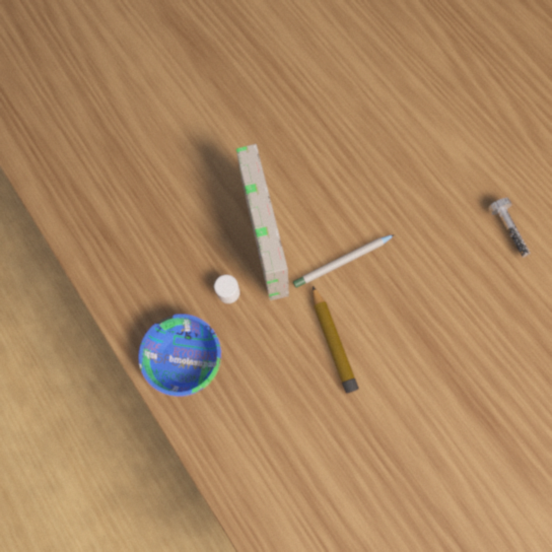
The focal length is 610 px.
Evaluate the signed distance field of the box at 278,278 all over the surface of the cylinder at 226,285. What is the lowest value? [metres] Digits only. 0.036
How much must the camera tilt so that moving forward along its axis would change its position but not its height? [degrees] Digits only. 73
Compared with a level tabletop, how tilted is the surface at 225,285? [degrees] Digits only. 0
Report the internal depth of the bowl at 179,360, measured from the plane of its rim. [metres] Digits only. 0.036
